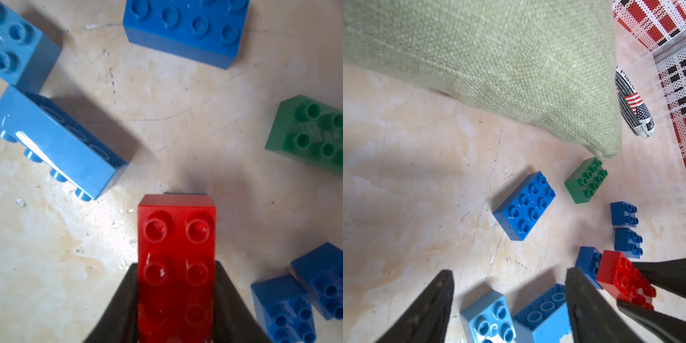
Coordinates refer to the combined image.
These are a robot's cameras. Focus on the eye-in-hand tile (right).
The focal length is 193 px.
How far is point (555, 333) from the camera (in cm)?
15.6
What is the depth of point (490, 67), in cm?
10.4
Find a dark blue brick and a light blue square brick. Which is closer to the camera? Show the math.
Dark blue brick: at (589, 265), depth ≈ 21.7 cm
Light blue square brick: at (489, 317), depth ≈ 14.2 cm
Compare the depths: 14.2 < 21.7
Closer: light blue square brick
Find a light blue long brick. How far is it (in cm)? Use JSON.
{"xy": [543, 312], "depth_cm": 16.8}
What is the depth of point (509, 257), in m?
0.184
